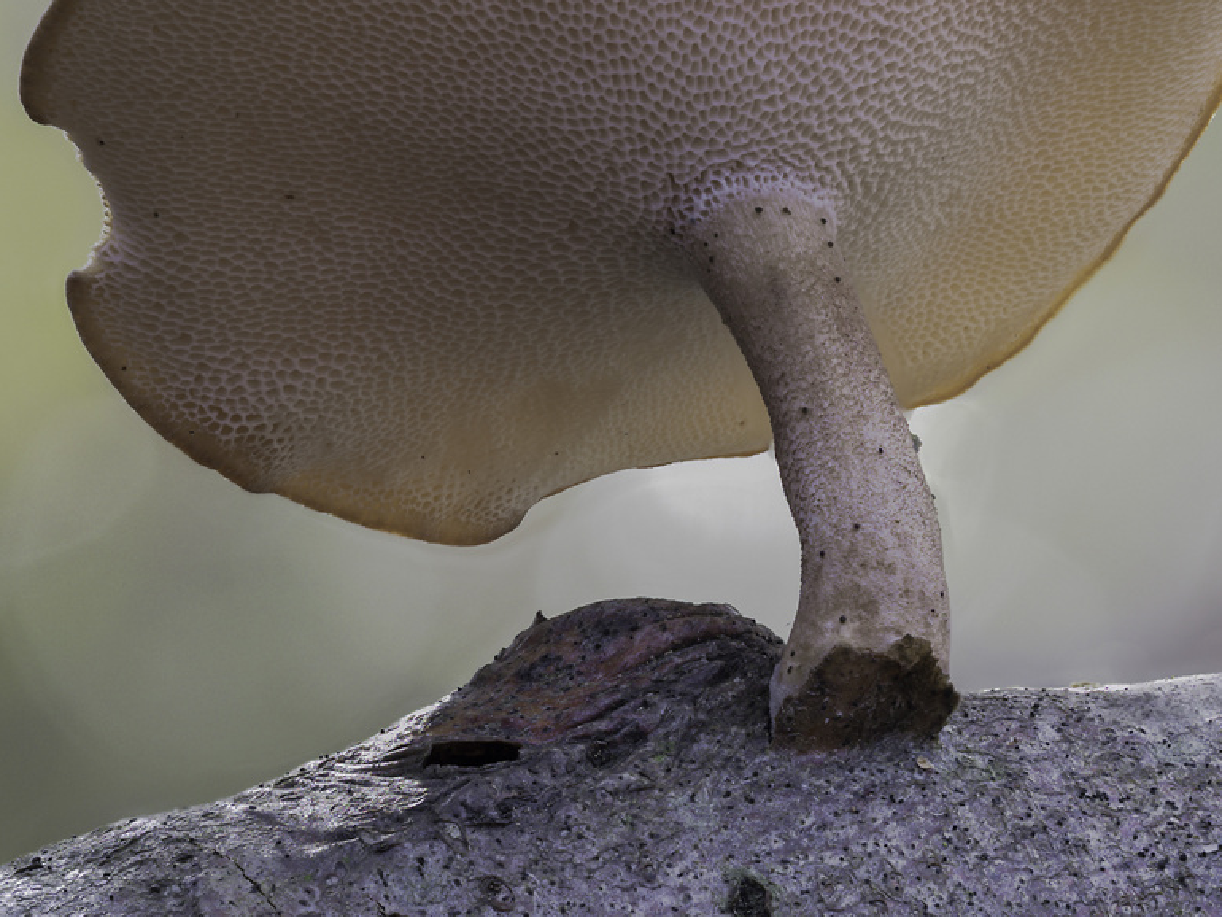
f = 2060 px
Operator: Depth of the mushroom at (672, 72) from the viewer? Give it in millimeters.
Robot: 79
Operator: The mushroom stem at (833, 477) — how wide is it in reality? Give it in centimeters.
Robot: 0.5
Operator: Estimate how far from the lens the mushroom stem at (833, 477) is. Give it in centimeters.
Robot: 7.7
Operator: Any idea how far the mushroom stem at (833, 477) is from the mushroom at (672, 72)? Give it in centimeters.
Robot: 1.6
